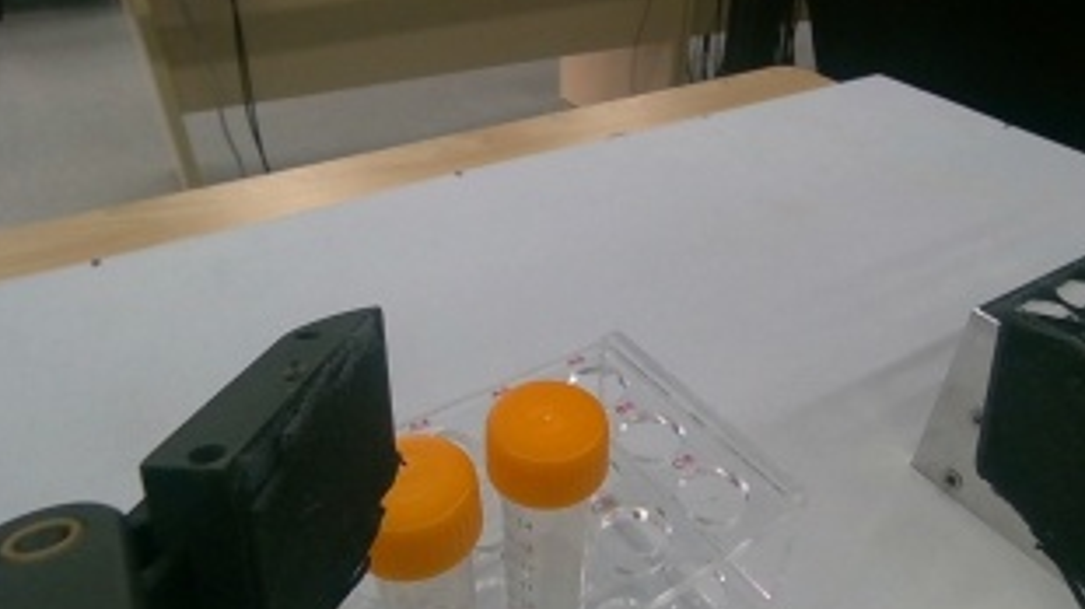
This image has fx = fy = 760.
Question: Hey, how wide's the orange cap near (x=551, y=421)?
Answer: Approx. 0.020 m

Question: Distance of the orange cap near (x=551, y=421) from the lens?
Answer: Approx. 0.127 m

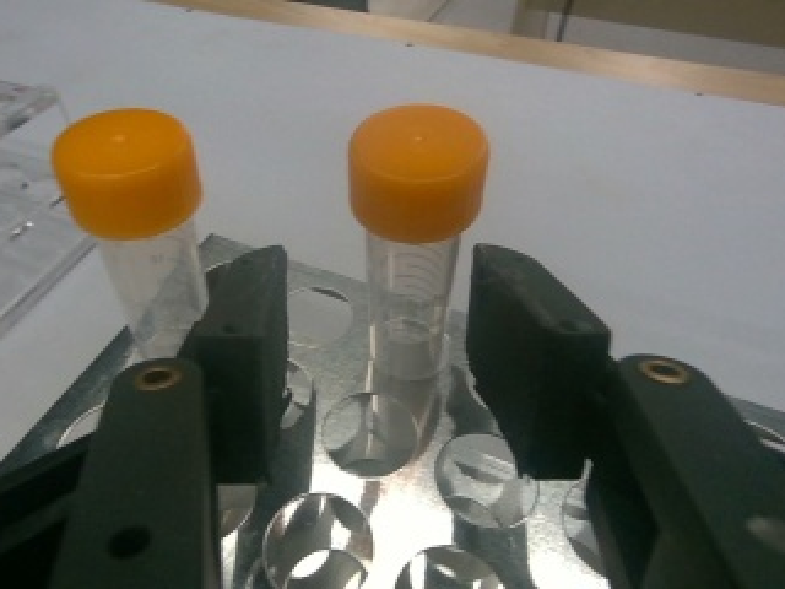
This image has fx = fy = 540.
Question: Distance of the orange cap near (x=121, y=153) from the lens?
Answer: Approx. 0.078 m

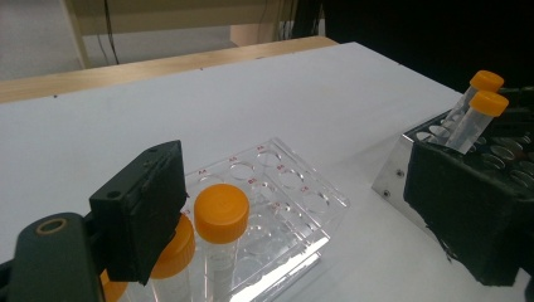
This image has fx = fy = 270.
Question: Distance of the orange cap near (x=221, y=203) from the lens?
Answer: Approx. 0.103 m

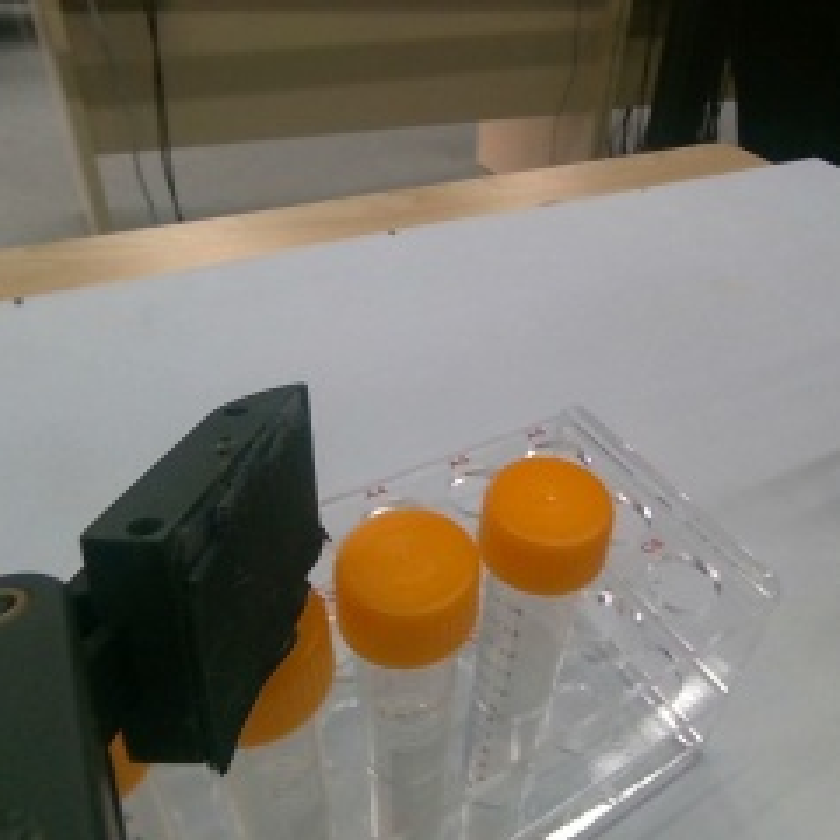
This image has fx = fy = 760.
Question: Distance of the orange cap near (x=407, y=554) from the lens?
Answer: Approx. 0.108 m

